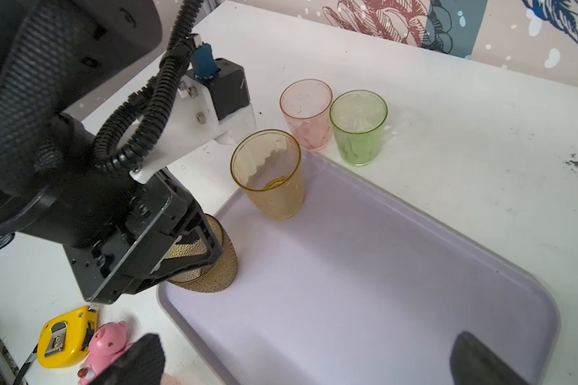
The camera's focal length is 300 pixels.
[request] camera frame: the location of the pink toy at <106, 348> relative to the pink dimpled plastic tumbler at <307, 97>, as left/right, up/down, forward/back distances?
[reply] 21.7 cm left, 28.5 cm down, 12.2 cm back
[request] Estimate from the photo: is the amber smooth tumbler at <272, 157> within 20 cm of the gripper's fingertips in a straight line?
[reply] no
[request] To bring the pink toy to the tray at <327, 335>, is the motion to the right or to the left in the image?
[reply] right
